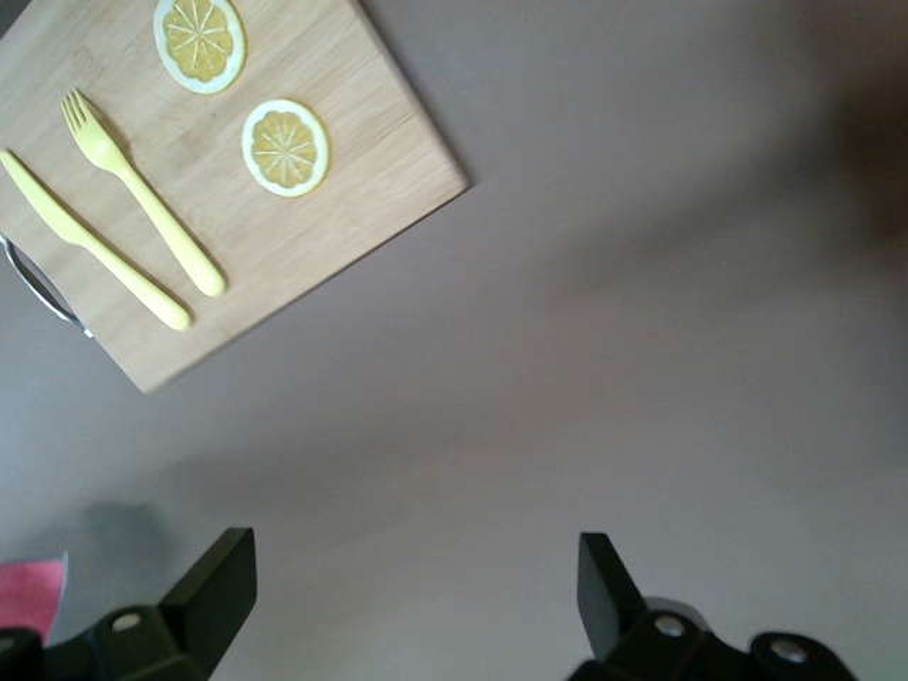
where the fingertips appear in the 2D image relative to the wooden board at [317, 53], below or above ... below
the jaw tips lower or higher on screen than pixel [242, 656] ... higher
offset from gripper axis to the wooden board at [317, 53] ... left: 7.1 centimeters / up: 21.2 centimeters
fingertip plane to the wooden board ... 18.7 centimeters
